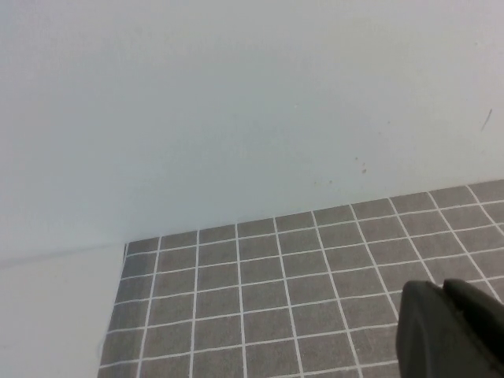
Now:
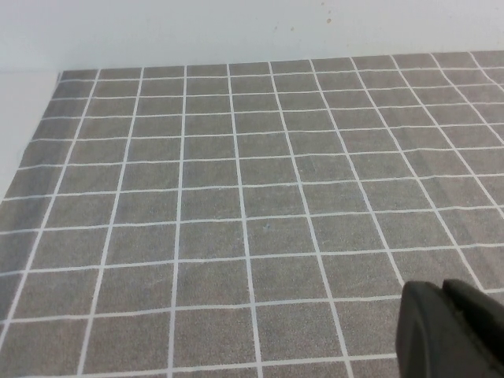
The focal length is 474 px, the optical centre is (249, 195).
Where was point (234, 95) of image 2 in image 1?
[283, 256]
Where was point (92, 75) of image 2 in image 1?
[155, 242]
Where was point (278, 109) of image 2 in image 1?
[326, 270]
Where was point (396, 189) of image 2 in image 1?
hidden
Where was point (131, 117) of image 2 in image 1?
[192, 292]
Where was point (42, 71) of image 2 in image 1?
[110, 244]
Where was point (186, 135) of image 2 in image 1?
[244, 309]
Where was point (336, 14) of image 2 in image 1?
[370, 165]
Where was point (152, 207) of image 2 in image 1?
out of view
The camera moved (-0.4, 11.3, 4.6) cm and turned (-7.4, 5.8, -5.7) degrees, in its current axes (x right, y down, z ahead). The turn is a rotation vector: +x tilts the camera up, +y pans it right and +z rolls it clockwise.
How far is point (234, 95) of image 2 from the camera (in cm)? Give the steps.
In image 1: (283, 256)
Lens distortion: small
Corrected for the turn = (283, 256) rotated by (7.4, -5.8, 5.7) degrees = (232, 195)
Shift in y = 195 − 95 = 100 px
Pixels from centre = 195 − 195 = 0 px
Depth = (focal length × move down − pixels from centre × move ahead) ÷ shift = (474 × 11.3 − 0 × 4.6) ÷ 100 = (5356.2 − 0) ÷ 100 = 5356.2 ÷ 100 = 53.6 cm
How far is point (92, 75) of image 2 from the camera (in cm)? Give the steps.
In image 1: (155, 242)
Lens distortion: small
Corrected for the turn = (155, 242) rotated by (7.4, -5.8, 5.7) degrees = (103, 169)
Shift in y = 169 − 75 = 94 px
Pixels from centre = 169 − 195 = -26 px
Depth = (focal length × move down − pixels from centre × move ahead) ÷ shift = (474 × 11.3 − (-26) × 4.6) ÷ 94 = (5356.2 − (-119.6)) ÷ 94 = 5475.8 ÷ 94 = 58.3 cm
